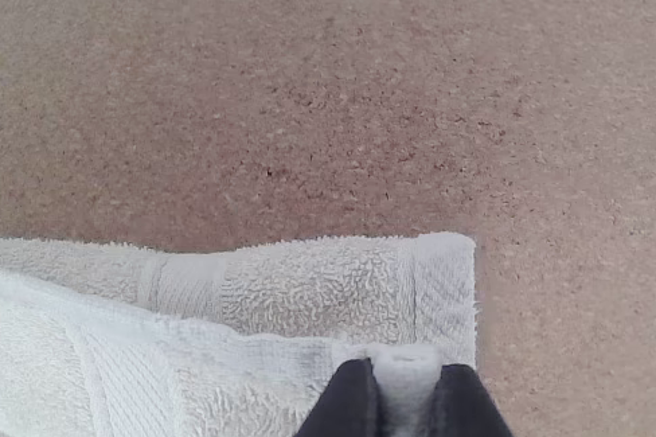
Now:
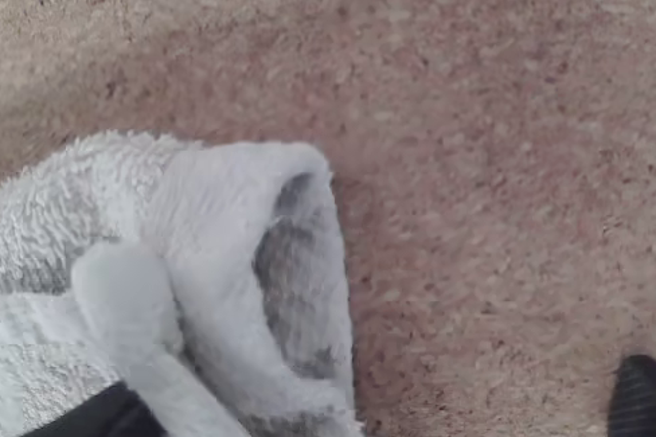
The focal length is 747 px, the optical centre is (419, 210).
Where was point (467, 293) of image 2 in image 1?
[522, 386]
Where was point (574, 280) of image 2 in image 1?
[572, 385]
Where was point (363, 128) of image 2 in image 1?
[486, 303]
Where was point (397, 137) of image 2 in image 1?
[501, 310]
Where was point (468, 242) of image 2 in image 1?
[526, 362]
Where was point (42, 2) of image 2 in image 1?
[309, 195]
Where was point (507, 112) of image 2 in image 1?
[553, 304]
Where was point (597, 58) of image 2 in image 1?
[596, 284]
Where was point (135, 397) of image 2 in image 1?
on the gripper
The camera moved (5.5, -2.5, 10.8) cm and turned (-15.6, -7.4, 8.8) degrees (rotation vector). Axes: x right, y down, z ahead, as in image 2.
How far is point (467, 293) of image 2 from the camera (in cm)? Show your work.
Same point in image 1: (522, 386)
Lens distortion: too large to triangulate
Depth ≈ 10.5 cm
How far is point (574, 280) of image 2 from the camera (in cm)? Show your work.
Same point in image 1: (572, 385)
Lens distortion: too large to triangulate
Depth ≈ 10.3 cm
